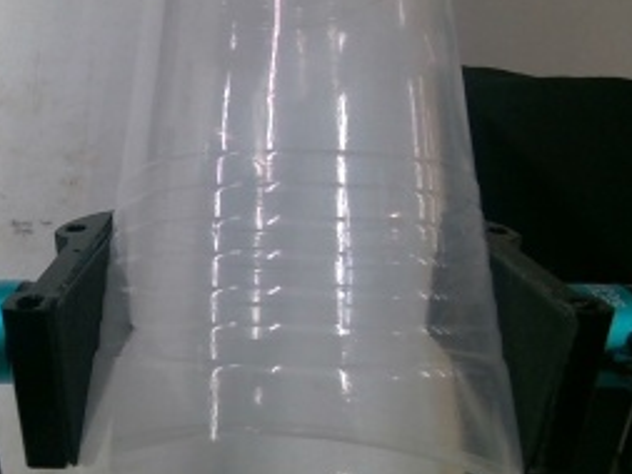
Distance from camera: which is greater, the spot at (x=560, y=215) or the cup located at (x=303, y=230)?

From the camera's viewpoint, the farther of the spot at (x=560, y=215) and the cup located at (x=303, y=230) is the spot at (x=560, y=215).

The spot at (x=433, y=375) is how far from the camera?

Relative to the camera, the spot at (x=433, y=375) sits at a depth of 8.5 centimeters.

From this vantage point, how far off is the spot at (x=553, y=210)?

The estimated depth of the spot at (x=553, y=210) from the camera is 34.5 centimeters.

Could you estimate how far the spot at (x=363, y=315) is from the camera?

From the viewpoint of this photo, the spot at (x=363, y=315) is 8.5 centimeters away.

